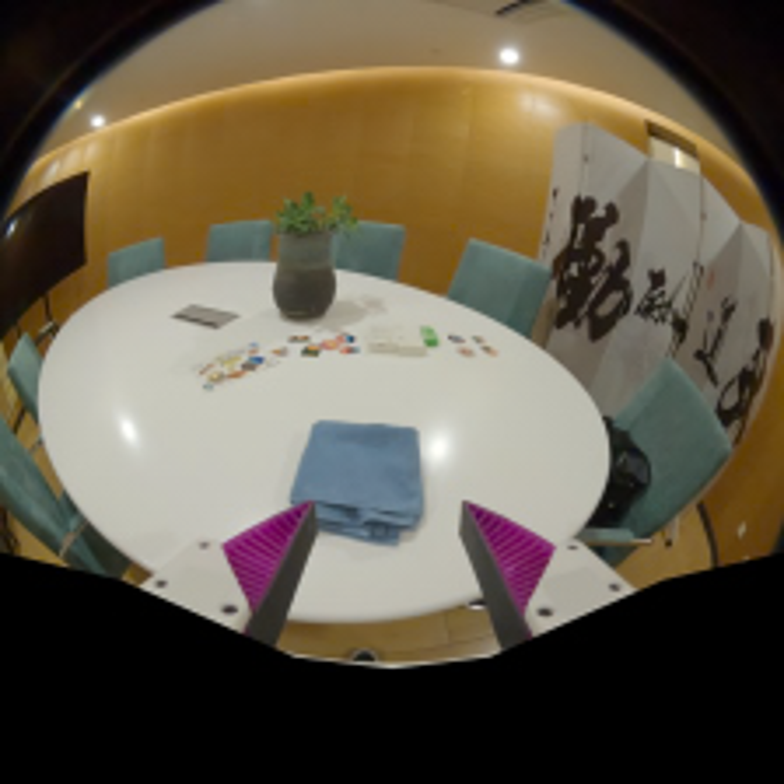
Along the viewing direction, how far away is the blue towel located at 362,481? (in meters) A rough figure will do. 0.43 m
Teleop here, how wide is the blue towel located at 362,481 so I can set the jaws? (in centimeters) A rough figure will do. 19 cm
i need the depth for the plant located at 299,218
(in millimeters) 705 mm
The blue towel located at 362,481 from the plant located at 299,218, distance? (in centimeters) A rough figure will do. 69 cm
